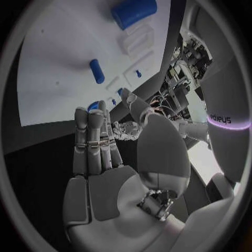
**Checking: how far is the surface at column 171, row 74 from my camera right now? Roughly is fine. Don't use digits.**
One hundred fourteen centimetres

**Measure the surface at column 171, row 74 to the peg at column 96, row 70, straight line. Roughly is fine. Don't use digits.**
One hundred sixty-seven centimetres

**What's the camera's distance to the peg at column 96, row 70? Roughly is fine. Don't use digits.**
Ten centimetres

**What is the distance between the camera and the surface at column 136, row 74? Roughly is fine. Don't use digits.**
Twenty-three centimetres

**The surface at column 66, row 80 nearer to the lens than the surface at column 161, row 72? (yes/no)**
Yes

**What's the depth of the surface at column 139, row 80 in this frame? Roughly is fine. Don't use digits.**
Twenty-seven centimetres

